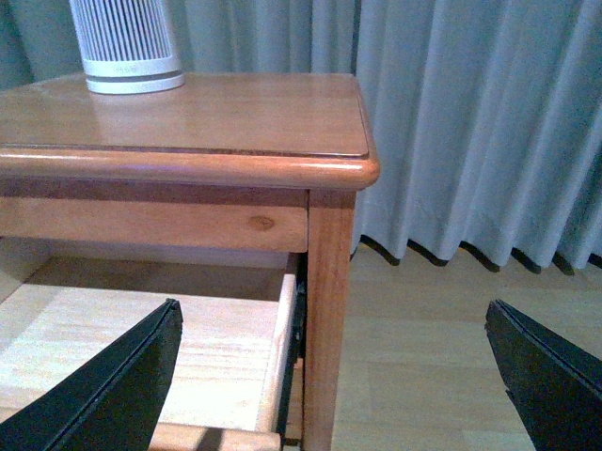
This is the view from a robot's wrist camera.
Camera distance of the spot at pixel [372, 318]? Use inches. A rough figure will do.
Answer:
I'd estimate 33 inches.
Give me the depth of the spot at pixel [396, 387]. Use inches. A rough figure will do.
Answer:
Roughly 27 inches from the viewpoint.
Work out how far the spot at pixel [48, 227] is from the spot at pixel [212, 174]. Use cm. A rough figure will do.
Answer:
approx 18 centimetres
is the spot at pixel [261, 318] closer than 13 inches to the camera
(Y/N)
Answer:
N
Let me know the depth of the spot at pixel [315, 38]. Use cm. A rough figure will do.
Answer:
I'd estimate 77 centimetres.
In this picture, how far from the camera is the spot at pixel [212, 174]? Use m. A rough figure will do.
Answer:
It's roughly 0.28 metres from the lens.
